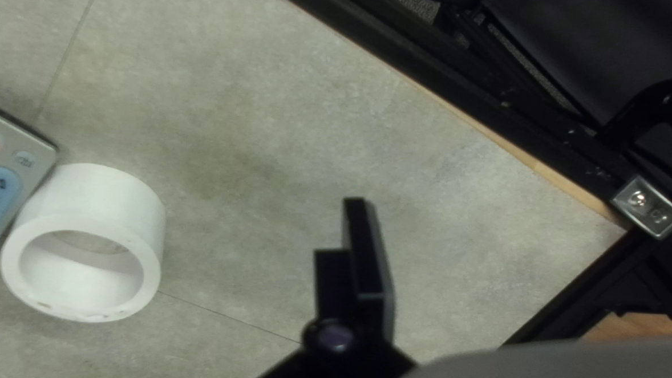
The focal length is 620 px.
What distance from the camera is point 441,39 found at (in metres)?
0.275

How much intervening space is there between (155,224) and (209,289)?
0.220 feet

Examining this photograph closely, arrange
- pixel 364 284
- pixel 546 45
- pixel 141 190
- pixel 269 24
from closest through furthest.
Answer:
pixel 364 284 → pixel 269 24 → pixel 141 190 → pixel 546 45

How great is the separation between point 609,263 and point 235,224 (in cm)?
21.0

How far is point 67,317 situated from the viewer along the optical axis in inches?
10.90

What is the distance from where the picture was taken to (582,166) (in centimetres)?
31.9

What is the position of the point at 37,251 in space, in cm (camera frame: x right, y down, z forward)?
(-13.2, 2.8, 26.9)

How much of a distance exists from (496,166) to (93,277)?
0.202 metres

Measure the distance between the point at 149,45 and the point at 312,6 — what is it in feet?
0.225

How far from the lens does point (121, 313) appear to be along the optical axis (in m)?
0.281

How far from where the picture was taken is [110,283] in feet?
0.928

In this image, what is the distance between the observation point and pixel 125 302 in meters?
0.277

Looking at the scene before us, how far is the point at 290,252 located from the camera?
1.066 feet

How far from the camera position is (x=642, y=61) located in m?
0.844

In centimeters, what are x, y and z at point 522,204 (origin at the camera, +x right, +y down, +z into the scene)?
(9.8, 0.8, 32.8)

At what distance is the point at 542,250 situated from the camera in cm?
35.0

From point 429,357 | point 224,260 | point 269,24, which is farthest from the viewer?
point 429,357

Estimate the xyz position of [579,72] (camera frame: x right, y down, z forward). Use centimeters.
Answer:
(37.0, -17.8, 95.3)

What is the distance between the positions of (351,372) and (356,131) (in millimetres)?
200

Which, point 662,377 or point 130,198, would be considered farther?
point 130,198

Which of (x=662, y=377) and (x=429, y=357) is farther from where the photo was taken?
(x=429, y=357)

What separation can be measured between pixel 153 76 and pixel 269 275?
0.125 m

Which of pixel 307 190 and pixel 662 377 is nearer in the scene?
pixel 662 377
